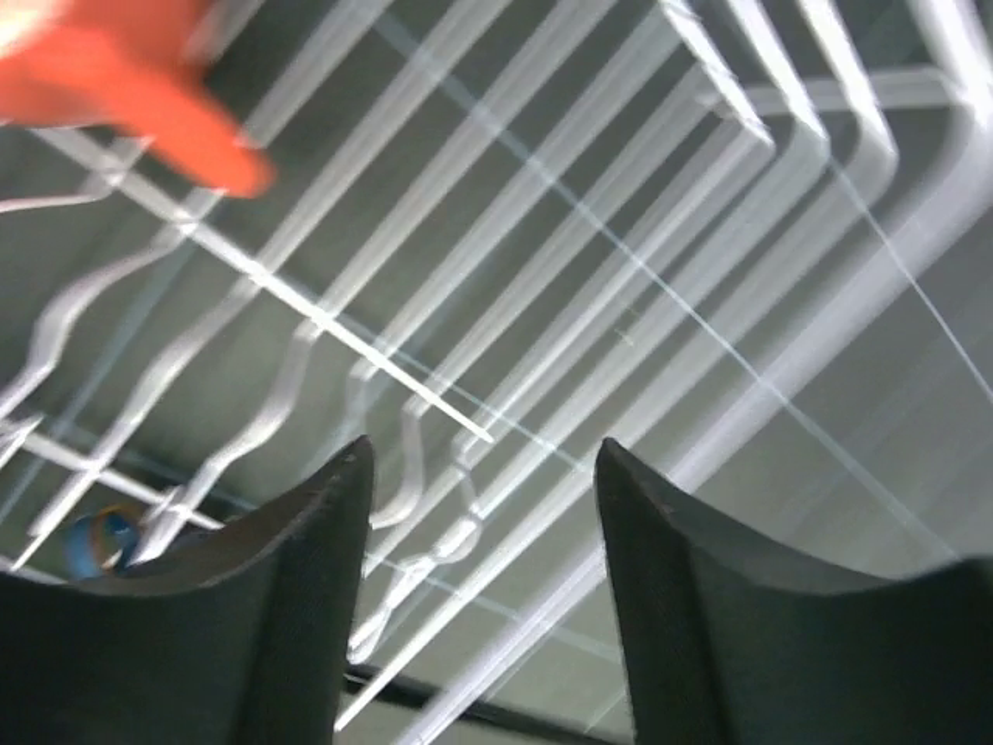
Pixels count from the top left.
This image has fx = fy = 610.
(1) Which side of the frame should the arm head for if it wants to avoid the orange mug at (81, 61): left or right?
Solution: right
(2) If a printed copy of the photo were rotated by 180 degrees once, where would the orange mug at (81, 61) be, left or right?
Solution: right
